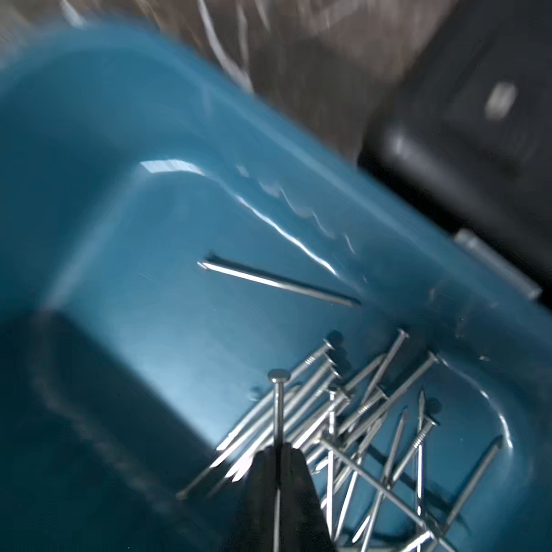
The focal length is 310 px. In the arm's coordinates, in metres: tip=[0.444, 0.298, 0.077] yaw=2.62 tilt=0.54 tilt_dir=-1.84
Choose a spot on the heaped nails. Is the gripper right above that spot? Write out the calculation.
Heaped nails: at (352, 421)
Going straight down, the gripper lands at: (291, 407)
Offset right in the picture ≈ 0.028 m
Offset up in the picture ≈ -0.005 m
Picture right, in the arm's axes = (cos(yaw), sin(yaw)) = (cos(2.62), sin(2.62)) = (-0.867, 0.498)
Picture up, in the arm's axes = (-sin(yaw), cos(yaw)) = (-0.498, -0.867)
Move = offset right × picture right + offset up × picture up = 0.028 × (-0.867, 0.498) + (-0.005) × (-0.498, -0.867) = (-0.022, 0.018) m
New position = tip + move = (0.444, 0.298) + (-0.022, 0.018) = (0.422, 0.316) m
Length of the move = √((-0.022)² + 0.018²) = 0.028 m
Lined up (within 0.02 m)? 0.028 ≥ 0.02, so no
